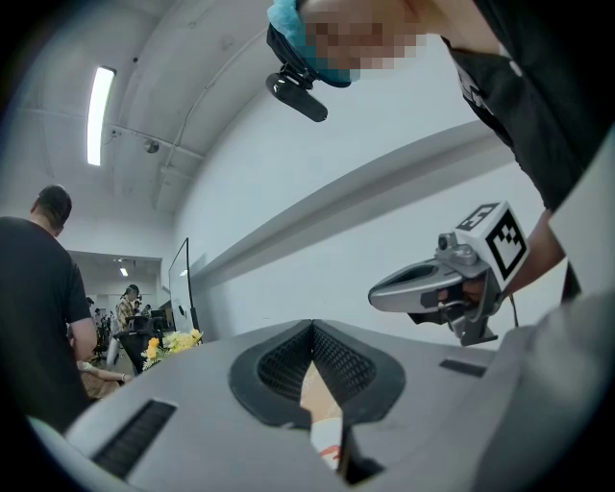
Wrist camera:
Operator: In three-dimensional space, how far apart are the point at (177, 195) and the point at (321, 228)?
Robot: 294.9 cm
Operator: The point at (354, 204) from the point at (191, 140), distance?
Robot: 221.9 cm
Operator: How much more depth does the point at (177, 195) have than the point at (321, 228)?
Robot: 133.1 cm
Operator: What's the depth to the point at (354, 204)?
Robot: 63.4 cm
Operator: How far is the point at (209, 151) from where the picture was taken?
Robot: 150.0 cm
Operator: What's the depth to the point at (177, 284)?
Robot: 118.1 cm
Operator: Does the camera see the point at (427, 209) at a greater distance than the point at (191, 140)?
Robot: no
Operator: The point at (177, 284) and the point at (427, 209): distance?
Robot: 204.9 cm
